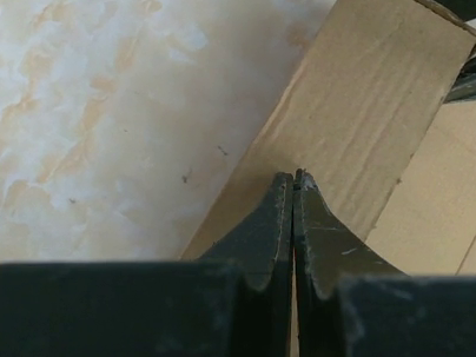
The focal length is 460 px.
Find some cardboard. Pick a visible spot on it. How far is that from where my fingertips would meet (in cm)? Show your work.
Where the fingertips would meet: at (294, 185), depth ≈ 14.9 cm
Cardboard: at (349, 121), depth ≈ 15.6 cm
Ahead = object depth - fingertip depth = 15.6 - 14.9 = 0.7 cm
Right of the fingertips ≈ 1.9 cm
Down from the fingertips ≈ -2.0 cm
Total distance = √(ahead² + right² + down²) = √(0.7² + 1.9² + (-2.0)²) = 2.8 cm
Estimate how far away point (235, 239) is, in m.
0.091
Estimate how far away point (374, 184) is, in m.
0.154
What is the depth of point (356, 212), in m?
0.152
